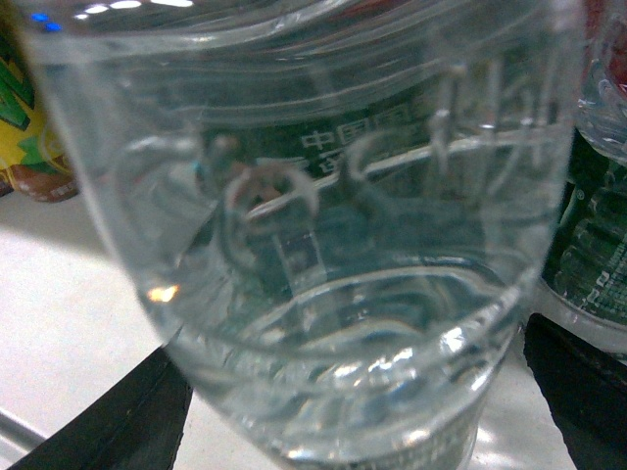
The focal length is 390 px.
Judging from the image, how far is the spot at pixel 53,313 from the spot at pixel 542,338? Give it in cm. No need to be exact. 27
What's the camera depth reading for the spot at pixel 554,316? Give it in cm. No need to be exact. 14
Distance of the spot at pixel 53,313 from camera < 60 centimeters? yep
Is the spot at pixel 51,384 less than 40 centimeters away from where the picture was taken? yep
I'd like to know which is nearer the camera: the spot at pixel 561,370 or the spot at pixel 38,226. spot at pixel 561,370
